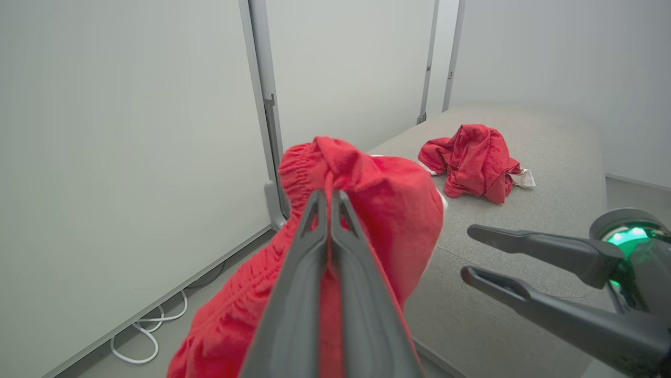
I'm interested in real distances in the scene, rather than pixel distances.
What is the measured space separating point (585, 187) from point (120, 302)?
105.9 centimetres

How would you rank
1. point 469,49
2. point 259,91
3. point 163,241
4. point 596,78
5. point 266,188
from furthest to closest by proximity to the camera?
point 469,49, point 596,78, point 266,188, point 259,91, point 163,241

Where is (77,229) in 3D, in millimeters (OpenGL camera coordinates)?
(-509, -93, -478)

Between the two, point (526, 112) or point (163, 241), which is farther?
point (526, 112)

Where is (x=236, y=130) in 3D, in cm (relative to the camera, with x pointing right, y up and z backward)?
(-27.1, 13.8, -69.2)

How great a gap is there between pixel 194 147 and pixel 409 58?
3.621 ft

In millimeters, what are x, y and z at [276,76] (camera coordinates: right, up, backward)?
(-175, 304, -739)

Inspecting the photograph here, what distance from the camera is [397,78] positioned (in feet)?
4.082

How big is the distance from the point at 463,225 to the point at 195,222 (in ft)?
2.094

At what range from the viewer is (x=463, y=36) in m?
1.289

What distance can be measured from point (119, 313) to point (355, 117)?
982 millimetres

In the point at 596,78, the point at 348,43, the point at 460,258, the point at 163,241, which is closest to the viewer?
the point at 460,258

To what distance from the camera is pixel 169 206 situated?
609 mm

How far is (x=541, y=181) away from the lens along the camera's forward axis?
523 millimetres

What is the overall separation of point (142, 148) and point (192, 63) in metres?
0.214

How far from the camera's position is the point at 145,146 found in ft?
1.758

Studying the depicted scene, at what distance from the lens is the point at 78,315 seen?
1.686 ft

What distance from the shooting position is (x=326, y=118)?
3.146ft

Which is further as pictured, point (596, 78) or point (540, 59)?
point (540, 59)

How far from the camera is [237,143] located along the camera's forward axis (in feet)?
2.312

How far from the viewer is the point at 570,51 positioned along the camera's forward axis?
1030 mm

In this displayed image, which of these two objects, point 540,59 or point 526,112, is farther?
point 540,59

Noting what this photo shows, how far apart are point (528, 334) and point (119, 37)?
823 millimetres
